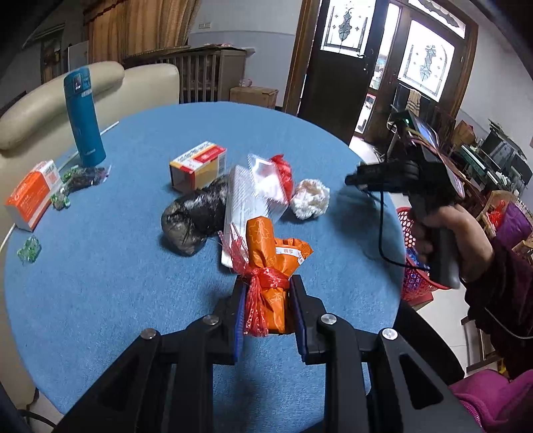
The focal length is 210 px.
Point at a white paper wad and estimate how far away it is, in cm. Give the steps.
Pixel: (309, 198)
Opposite edges: (294, 193), (328, 206)
Apparent span = √((328 - 294)² + (206 - 193)²) = 36 px
Physical span ≈ 4.9 cm
Depth = focal length · physical span / apparent span = 210 · 4.9 / 36 = 28.6 cm
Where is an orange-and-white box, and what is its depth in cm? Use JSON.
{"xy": [198, 166], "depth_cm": 25.6}
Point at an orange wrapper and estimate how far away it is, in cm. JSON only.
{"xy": [269, 262], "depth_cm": 10.1}
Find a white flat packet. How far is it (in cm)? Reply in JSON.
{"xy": [246, 199], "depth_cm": 21.8}
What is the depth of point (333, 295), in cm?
20.7
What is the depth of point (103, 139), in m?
0.403
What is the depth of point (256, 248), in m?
0.103
